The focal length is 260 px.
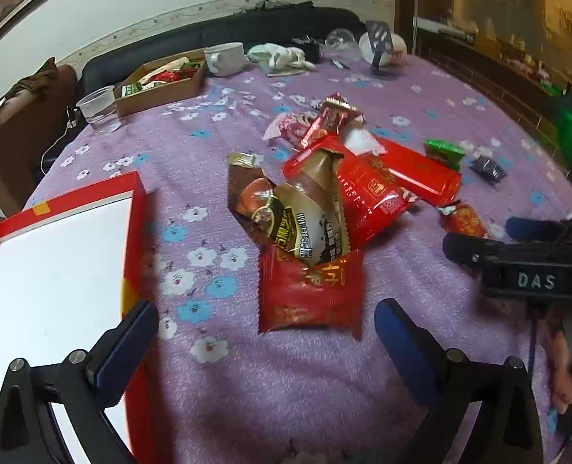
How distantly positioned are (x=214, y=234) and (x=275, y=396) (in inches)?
4.97

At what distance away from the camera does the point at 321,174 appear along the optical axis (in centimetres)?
13.8

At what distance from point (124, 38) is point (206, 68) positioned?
1.382 m

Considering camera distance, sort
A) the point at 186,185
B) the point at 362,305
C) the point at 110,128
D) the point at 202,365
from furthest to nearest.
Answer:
1. the point at 110,128
2. the point at 186,185
3. the point at 362,305
4. the point at 202,365

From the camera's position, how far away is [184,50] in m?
1.074

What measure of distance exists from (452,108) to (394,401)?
452 millimetres

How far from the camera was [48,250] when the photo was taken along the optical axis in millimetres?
175

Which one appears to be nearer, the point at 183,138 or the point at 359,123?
the point at 359,123

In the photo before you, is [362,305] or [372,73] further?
[372,73]

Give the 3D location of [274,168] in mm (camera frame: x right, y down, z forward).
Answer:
(-11, -61, 242)

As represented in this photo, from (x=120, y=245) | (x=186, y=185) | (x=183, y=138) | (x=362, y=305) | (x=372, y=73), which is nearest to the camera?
(x=362, y=305)

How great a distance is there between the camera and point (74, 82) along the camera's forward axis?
103.4 centimetres

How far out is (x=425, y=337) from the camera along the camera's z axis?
7.7 centimetres

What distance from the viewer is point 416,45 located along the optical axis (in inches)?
43.79

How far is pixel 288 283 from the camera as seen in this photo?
0.133m

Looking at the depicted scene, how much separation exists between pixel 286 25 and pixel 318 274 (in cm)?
155.7

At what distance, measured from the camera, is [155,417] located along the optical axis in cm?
10.4

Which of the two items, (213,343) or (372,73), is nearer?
(213,343)

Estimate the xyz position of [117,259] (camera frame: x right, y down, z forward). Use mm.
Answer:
(-135, 23, 175)

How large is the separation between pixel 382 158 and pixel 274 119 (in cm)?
14.9

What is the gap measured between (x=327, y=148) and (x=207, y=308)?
0.512ft

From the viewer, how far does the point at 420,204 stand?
20.6cm

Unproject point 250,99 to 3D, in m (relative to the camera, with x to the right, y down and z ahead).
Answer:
(-0.050, -0.200, 0.347)
